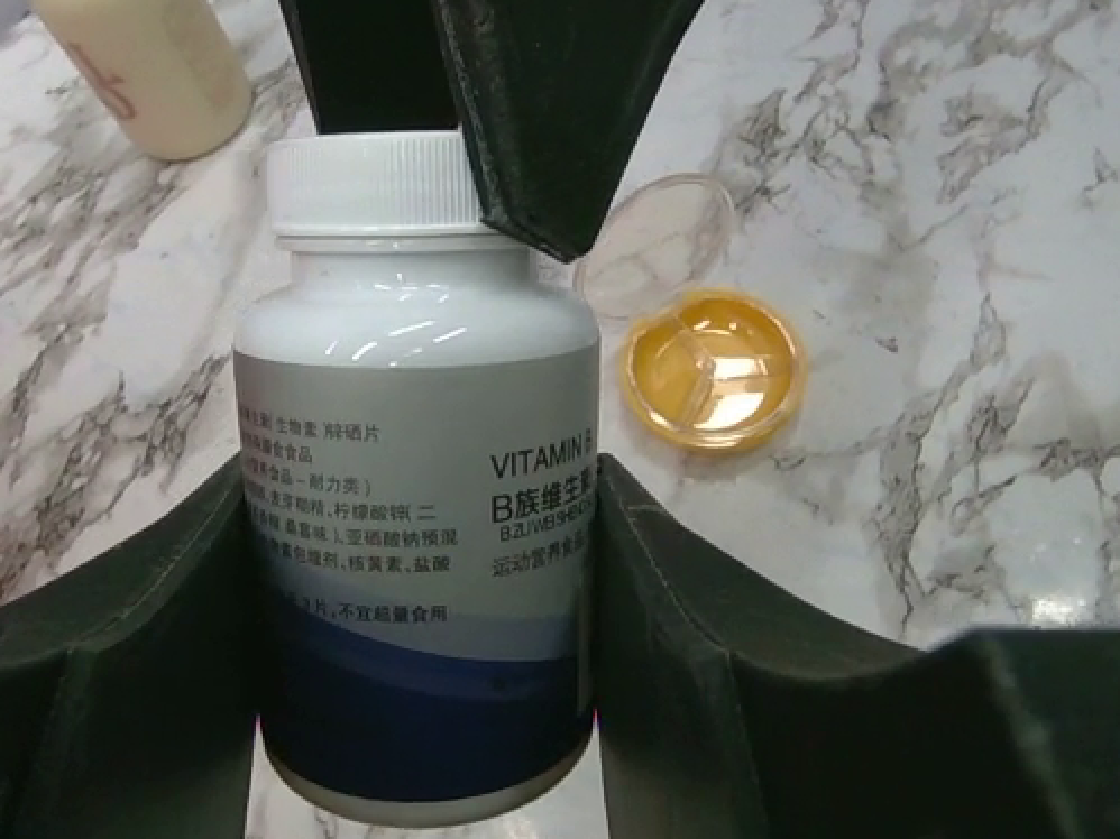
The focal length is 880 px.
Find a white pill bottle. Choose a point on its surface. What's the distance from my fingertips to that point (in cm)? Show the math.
Where the fingertips would meet: pixel (435, 476), depth ~ 14.9 cm
White pill bottle: pixel (418, 490), depth ~ 10.1 cm
Forward = object depth - fingertip depth = 10.1 - 14.9 = -4.8 cm
Right of the fingertips ~ 0.0 cm
Down from the fingertips ~ -0.4 cm
Total distance = sqrt(forward**2 + right**2 + down**2) = sqrt((-4.8)**2 + 0.0**2 + (-0.4)**2) = 4.8 cm
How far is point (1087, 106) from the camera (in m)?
0.407
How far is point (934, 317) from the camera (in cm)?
37.1
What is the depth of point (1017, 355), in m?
0.355
